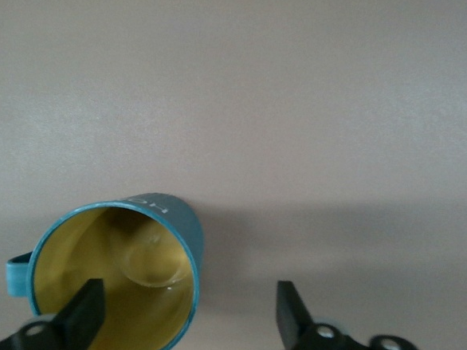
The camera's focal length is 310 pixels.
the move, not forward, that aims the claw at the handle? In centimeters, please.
9.3 cm to the left / 1.3 cm up

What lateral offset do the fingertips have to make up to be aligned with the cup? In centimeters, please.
4.6 cm to the left

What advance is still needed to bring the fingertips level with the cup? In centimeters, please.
7.9 cm

